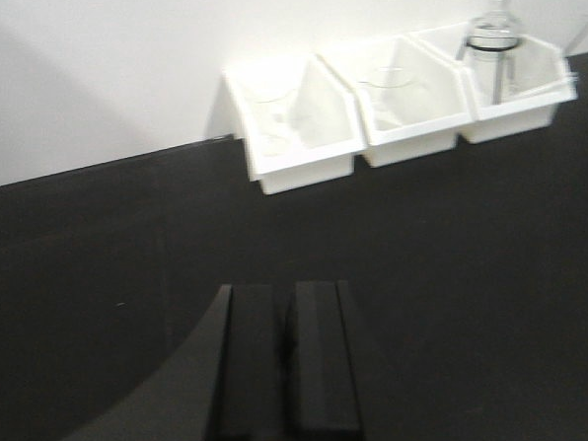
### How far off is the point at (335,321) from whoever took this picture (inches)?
4.0 inches

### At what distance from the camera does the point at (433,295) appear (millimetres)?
515 millimetres

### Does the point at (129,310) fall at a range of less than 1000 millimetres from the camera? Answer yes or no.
yes

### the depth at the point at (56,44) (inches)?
26.6 inches

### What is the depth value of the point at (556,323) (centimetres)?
47.7 centimetres

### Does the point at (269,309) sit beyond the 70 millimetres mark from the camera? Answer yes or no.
yes

